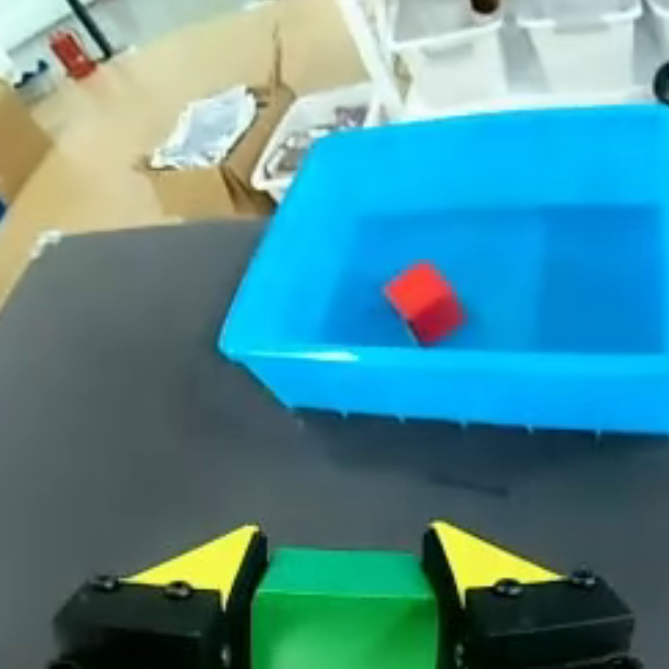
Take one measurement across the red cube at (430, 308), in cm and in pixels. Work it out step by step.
True size ≈ 3.9 cm
Edge pixels: (405, 273), (447, 331)
Apparent size = √((447 - 405)² + (331 - 273)²) = 72 px
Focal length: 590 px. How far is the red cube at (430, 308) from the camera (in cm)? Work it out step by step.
Depth = focal length · true size / apparent size = 590 · 3.9 / 72 = 32.0 cm
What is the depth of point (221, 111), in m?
1.72
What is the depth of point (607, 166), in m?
0.31
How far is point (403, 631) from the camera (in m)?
0.09
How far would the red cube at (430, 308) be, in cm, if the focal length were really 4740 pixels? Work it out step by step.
Depth = focal length · true size / apparent size = 4740 · 3.9 / 72 = 256.8 cm
